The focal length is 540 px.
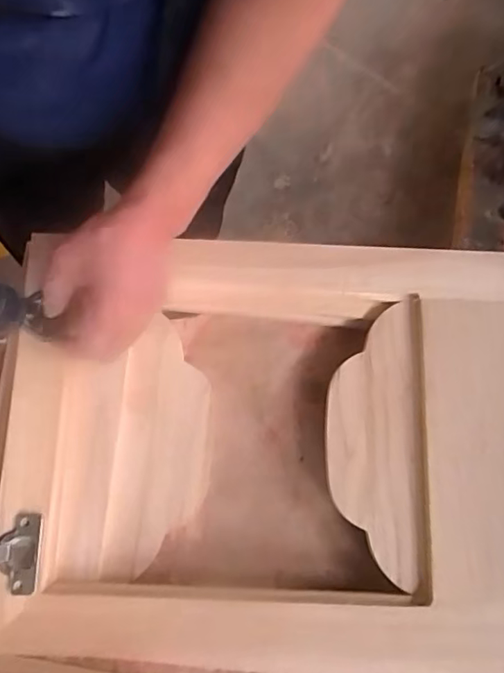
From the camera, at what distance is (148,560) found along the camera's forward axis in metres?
0.48

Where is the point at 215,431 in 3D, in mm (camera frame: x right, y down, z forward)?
(-34, 90, 508)

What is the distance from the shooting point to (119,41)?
387 mm

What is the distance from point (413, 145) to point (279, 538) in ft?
4.19

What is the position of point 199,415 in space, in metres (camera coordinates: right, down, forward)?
(-0.050, 0.074, 0.509)

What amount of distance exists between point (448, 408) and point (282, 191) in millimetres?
1052

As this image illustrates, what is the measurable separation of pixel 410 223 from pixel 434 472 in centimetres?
101.2

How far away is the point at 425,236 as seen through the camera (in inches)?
52.87

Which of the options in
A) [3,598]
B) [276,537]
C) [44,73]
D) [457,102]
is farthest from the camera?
[457,102]

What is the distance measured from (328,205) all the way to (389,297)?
95.2 cm

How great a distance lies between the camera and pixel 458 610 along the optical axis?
0.45 m

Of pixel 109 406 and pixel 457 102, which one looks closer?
pixel 109 406

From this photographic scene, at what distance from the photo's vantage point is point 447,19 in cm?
159.7

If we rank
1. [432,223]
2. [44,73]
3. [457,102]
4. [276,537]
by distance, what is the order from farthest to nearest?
1. [457,102]
2. [432,223]
3. [276,537]
4. [44,73]

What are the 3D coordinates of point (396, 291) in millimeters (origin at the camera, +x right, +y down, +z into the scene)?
(135, -42, 512)

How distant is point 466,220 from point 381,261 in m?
0.90

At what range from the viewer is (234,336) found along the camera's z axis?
0.53 m

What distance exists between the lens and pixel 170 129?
0.40 m

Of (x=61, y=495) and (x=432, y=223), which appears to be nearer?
(x=61, y=495)

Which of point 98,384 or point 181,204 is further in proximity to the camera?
point 98,384

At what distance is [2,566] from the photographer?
436 mm

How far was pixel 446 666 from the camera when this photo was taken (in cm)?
44.7

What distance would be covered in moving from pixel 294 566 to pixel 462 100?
1469mm
